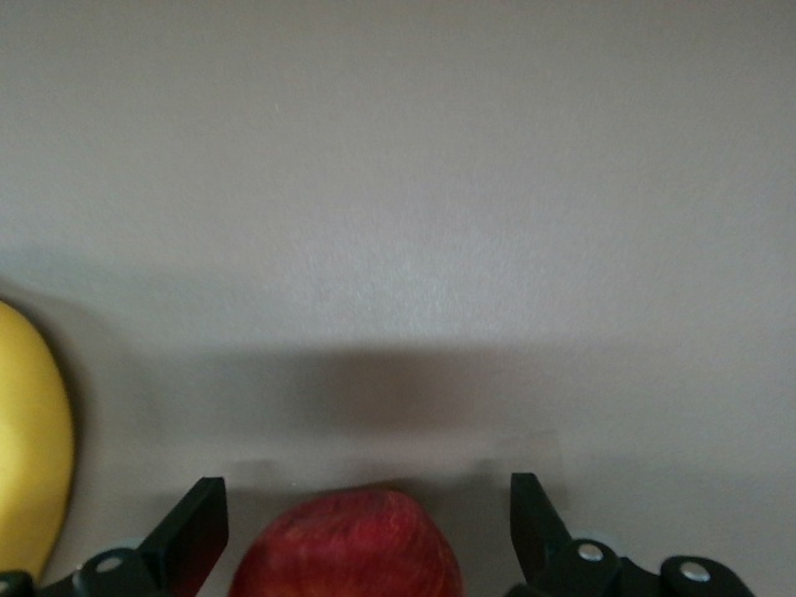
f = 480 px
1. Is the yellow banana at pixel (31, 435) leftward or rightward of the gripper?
left
